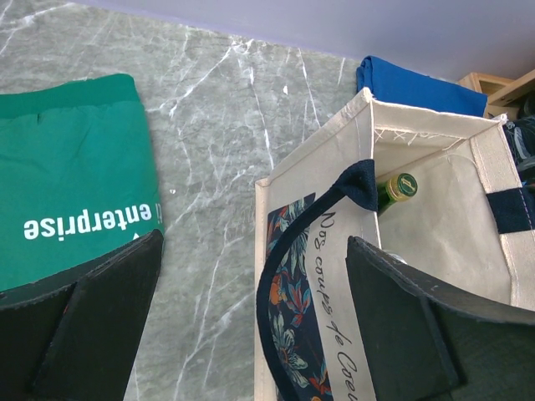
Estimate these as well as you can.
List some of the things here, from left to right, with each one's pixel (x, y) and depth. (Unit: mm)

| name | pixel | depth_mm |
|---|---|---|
| green fabric bag | [78, 176] | 351 |
| folded blue cloth | [389, 83] | 566 |
| green glass bottle | [403, 186] | 326 |
| white shopping bag | [449, 232] | 330 |
| wooden box | [505, 95] | 674 |

